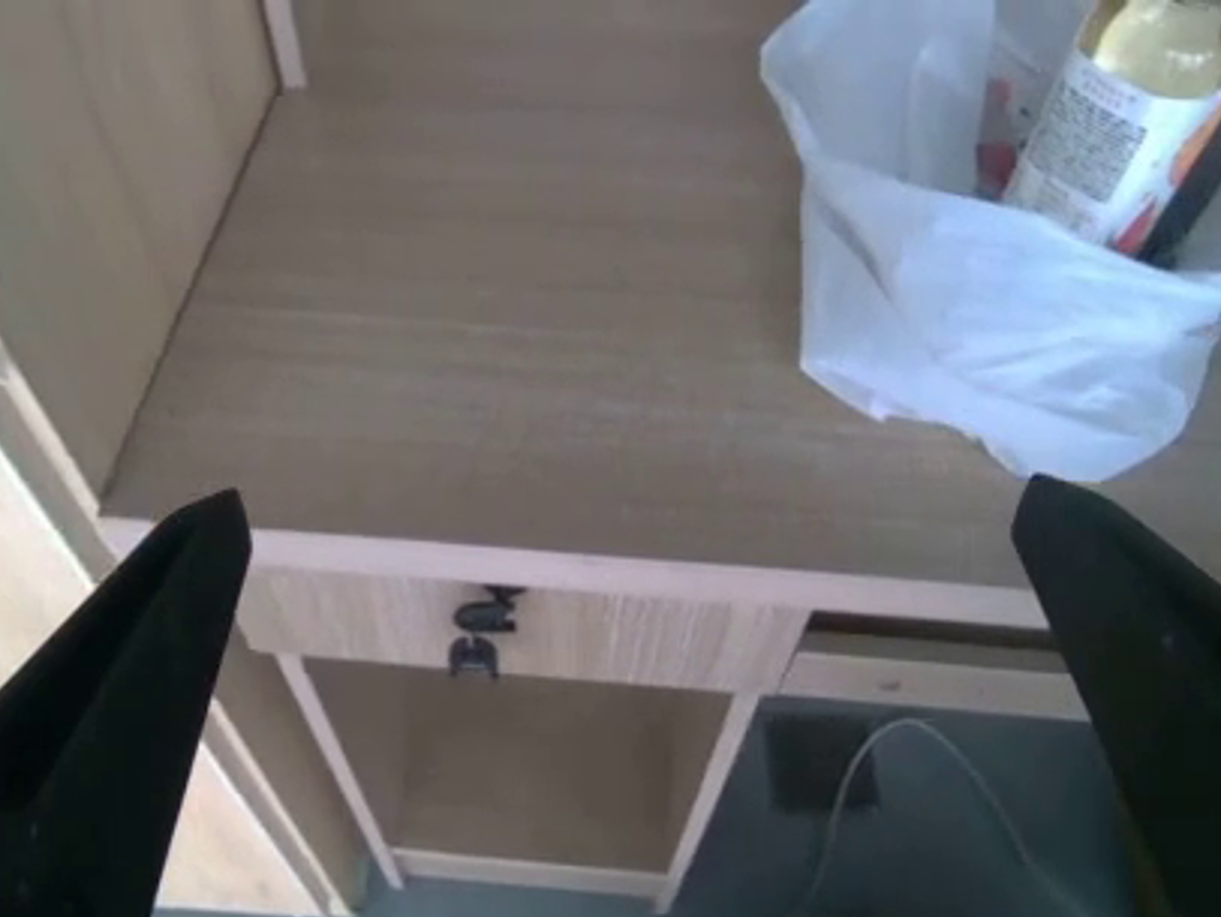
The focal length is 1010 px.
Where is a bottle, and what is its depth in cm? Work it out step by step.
Location: (1159, 61)
Edges: (1067, 66), (1207, 141)
Span in the image = sqrt((1207 - 1067)^2 + (141 - 66)^2) = 159 px
Real span ≈ 6.4 cm
Depth = focal length * real span / span in the image = 1010 * 6.4 / 159 = 40.7 cm
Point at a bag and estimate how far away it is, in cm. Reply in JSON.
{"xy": [999, 332], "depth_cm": 38.0}
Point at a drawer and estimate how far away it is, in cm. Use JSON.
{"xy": [317, 614], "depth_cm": 49.3}
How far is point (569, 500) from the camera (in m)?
0.42
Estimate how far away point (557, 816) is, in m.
0.93
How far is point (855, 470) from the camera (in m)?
0.43
